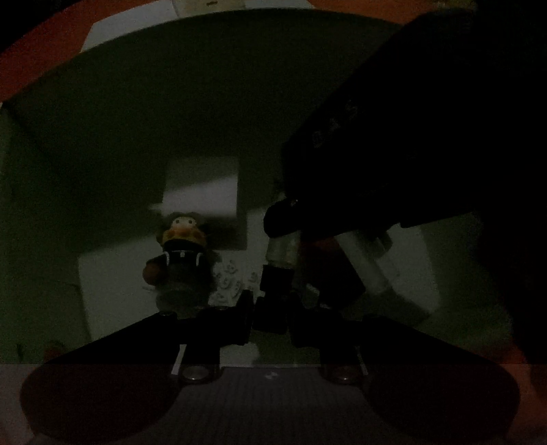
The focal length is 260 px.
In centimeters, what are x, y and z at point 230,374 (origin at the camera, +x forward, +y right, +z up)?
(5.6, -1.1, -3.5)

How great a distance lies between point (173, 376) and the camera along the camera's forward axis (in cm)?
5.5

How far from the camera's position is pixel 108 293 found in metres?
0.183

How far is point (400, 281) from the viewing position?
213mm

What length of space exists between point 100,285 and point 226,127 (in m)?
0.191

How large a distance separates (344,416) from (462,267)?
0.264m

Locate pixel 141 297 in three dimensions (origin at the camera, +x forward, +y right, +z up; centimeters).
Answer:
(18.6, -10.8, -5.2)

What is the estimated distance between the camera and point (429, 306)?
208 mm

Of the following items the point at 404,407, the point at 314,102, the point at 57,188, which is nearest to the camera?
the point at 404,407

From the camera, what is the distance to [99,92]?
14.9cm

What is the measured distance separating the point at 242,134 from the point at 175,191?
0.094 m

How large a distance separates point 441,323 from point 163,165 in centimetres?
30.7

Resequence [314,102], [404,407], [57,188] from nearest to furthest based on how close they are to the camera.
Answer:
1. [404,407]
2. [57,188]
3. [314,102]

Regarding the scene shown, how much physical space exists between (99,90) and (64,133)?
61 mm

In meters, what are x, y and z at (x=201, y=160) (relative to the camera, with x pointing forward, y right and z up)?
(0.192, -0.057, 0.059)

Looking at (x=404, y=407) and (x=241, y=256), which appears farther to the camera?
(x=241, y=256)

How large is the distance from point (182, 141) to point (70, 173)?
12.8 centimetres

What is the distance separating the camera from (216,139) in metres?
0.231

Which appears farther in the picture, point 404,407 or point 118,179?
point 118,179

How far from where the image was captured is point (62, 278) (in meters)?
0.159

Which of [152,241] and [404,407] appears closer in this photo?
[404,407]

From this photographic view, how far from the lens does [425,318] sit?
205 millimetres

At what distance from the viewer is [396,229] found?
0.737 ft
